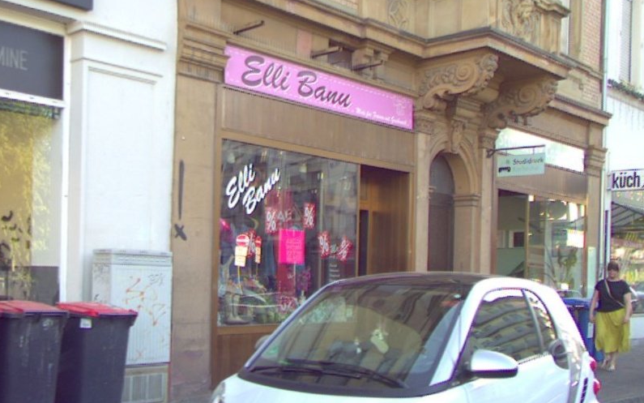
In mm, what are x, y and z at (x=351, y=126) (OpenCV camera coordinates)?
(324, -913, 10723)

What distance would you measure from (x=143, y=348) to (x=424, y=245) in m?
5.60

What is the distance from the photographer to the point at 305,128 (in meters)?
10.0

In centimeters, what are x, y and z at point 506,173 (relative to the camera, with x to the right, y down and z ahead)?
(287, -40, 1407)

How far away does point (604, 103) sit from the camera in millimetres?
17322

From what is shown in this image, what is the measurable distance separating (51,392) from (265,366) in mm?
2308

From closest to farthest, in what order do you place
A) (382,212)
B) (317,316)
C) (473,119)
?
(317,316) → (382,212) → (473,119)

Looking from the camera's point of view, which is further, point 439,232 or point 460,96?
point 439,232

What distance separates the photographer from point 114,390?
6.62 meters

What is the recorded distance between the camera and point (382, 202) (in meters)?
12.2

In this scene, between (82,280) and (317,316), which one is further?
(82,280)

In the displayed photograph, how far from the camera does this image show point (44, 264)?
7.60 m

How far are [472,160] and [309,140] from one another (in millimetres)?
4205

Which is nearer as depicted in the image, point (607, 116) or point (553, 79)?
point (553, 79)

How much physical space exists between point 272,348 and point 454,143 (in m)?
8.43

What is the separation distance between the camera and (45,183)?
7685 millimetres

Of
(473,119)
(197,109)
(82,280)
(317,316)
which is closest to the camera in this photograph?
(317,316)

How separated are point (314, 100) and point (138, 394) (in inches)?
172

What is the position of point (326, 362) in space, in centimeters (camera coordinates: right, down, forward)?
(2, 86, 455)

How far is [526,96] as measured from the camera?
13.7 m

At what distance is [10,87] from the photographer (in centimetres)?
706

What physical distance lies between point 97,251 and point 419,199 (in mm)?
5719

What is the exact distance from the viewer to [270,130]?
9518 millimetres
